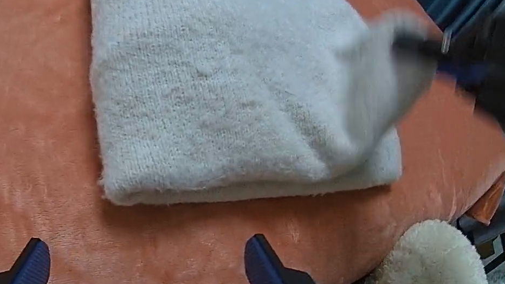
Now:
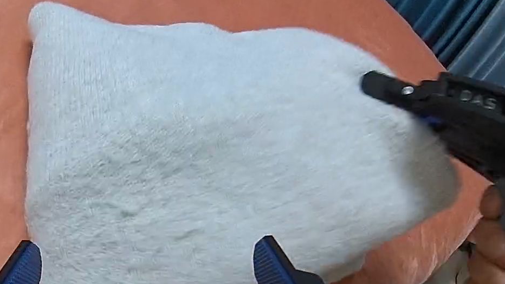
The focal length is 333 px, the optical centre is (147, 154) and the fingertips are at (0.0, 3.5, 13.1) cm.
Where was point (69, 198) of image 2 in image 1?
[149, 53]
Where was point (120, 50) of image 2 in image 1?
out of view
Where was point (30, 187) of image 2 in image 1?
[102, 49]
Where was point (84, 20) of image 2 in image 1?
out of view
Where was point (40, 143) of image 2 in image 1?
[115, 12]
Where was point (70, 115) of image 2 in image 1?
out of view
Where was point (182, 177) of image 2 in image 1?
[245, 58]
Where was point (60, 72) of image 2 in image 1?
out of view
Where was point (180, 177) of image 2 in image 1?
[243, 58]
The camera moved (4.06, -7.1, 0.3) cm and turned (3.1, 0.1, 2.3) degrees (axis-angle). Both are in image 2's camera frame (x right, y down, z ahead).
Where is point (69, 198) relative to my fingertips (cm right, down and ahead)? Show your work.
Match in image 1: (149, 53)
Lens distortion: small
Corrected for the turn = (149, 53) rotated by (-3.1, -0.1, -2.3) degrees = (145, 72)
Shift in y = 72 - 198 = -126 px
Pixels from centre = 72 - 154 = -82 px
Depth = (focal length * move down - pixels from centre * move ahead) / shift = (333 * (-7.1) - (-82) * 0.3) / (-126) = (-2364.3 - (-24.6)) / (-126) = -2339.7 / (-126) = 18.6 cm
Right of the camera = (x - centre x) * depth / focal length = (69 - 147) * 18.6 / 333 = -4.4 cm
Down from the camera = (y - centre y) * depth / focal length = (198 - 154) * 18.6 / 333 = 2.5 cm
From the fingertips = (right, down, depth) - fingertips = (-4.4, 2.5, 18.6) - (0.0, 3.5, 13.1) = (-4.4, -1.0, 5.5) cm
Between the fingers? no
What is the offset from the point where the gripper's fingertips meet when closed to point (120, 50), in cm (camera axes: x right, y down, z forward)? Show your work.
Match in image 1: out of view, so can't triangulate
Estimated depth ≈ 23.0 cm
Right of the camera ≈ -2.0 cm
Down from the camera ≈ -7.4 cm
From the fingertips = (right, down, depth) - fingertips = (-2.0, -7.4, 23.0) - (0.0, 3.5, 13.1) = (-2.0, -10.9, 9.9) cm
Between the fingers? no
